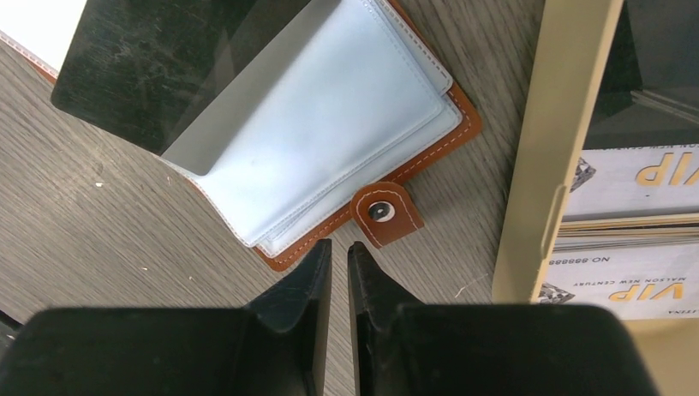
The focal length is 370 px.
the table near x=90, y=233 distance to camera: 17 centimeters.
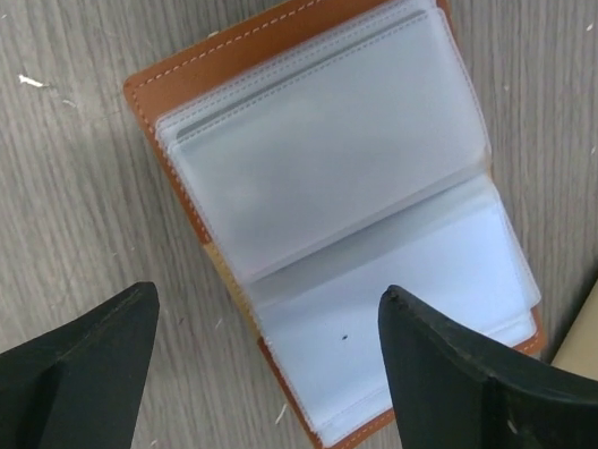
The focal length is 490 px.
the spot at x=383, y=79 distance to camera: 15 centimeters.
